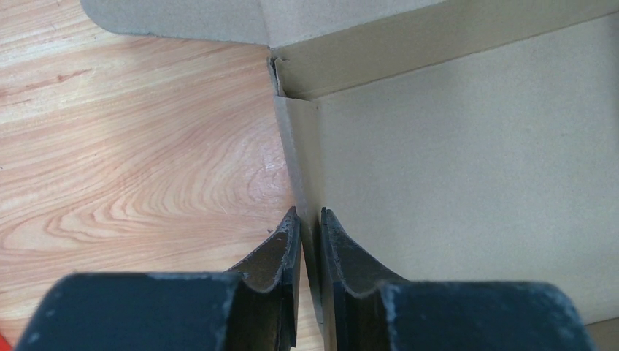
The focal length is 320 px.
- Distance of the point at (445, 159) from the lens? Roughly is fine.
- 0.18m.
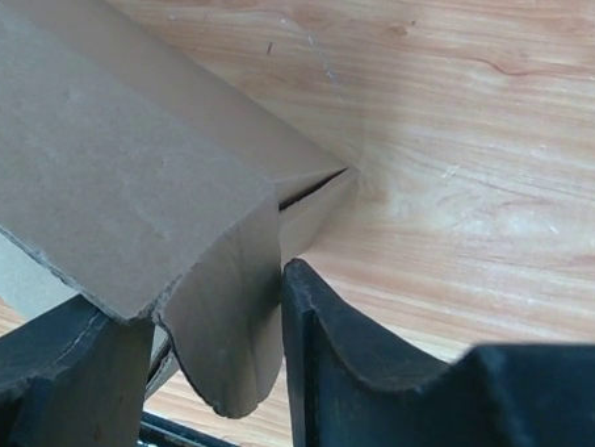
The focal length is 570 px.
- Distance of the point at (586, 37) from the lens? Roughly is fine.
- 0.29m.
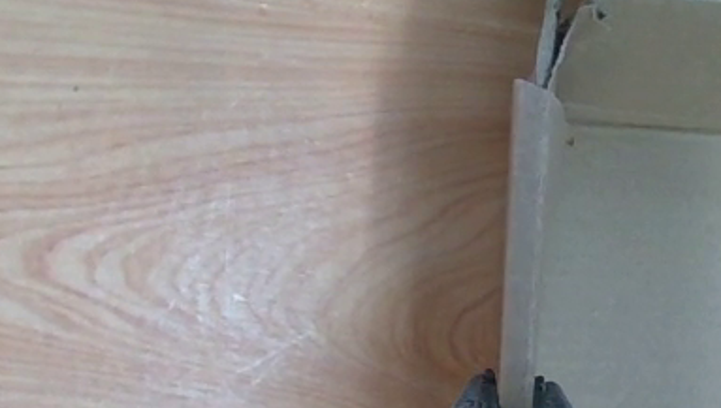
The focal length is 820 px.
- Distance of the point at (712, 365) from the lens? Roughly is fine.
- 0.18m.
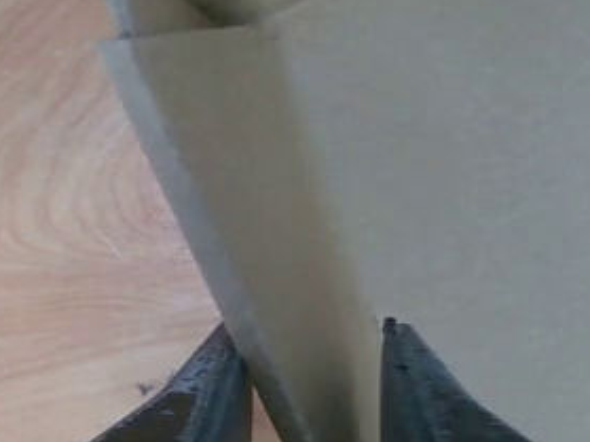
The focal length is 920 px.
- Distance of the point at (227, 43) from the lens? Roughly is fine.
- 0.15m.
